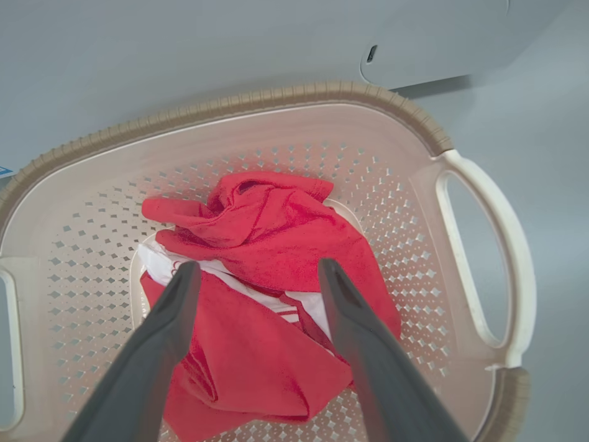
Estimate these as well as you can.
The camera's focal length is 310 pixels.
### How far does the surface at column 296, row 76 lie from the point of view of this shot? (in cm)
24.7 cm or so.

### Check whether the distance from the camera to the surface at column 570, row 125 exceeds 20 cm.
Yes.

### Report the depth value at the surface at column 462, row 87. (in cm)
Its depth is about 34.1 cm.

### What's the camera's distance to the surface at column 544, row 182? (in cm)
It's 33.4 cm away.

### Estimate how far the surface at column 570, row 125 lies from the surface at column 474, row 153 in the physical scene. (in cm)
Looks like 12.4 cm.

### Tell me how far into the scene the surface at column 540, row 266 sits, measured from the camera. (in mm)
Around 315 mm.

